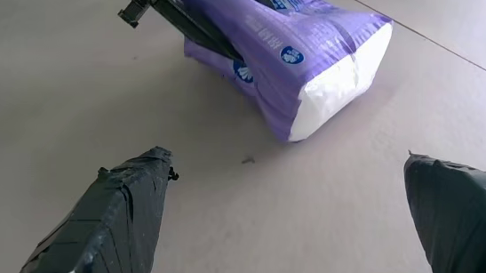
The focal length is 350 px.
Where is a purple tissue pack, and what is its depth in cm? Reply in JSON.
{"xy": [313, 53], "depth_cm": 19.0}
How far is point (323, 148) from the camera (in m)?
0.224
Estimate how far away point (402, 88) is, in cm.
25.3
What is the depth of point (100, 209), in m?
0.065
